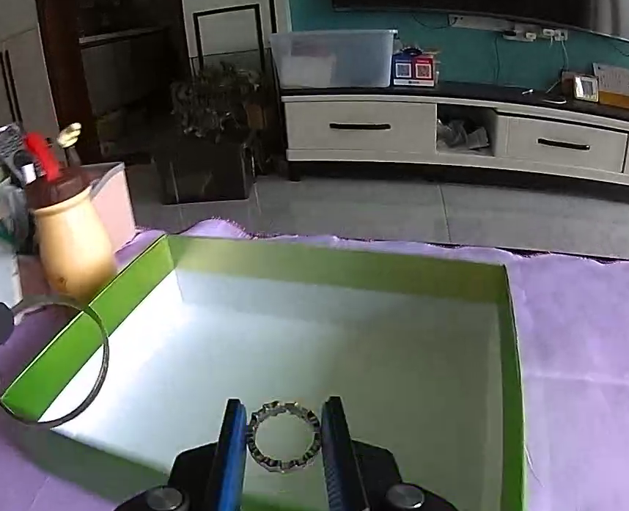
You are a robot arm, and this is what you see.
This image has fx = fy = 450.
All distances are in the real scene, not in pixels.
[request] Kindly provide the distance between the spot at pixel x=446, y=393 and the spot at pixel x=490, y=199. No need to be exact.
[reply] Approx. 1.56 m.
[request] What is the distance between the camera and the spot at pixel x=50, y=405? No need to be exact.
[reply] Approx. 0.24 m.
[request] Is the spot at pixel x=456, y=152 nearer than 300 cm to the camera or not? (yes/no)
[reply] Yes.
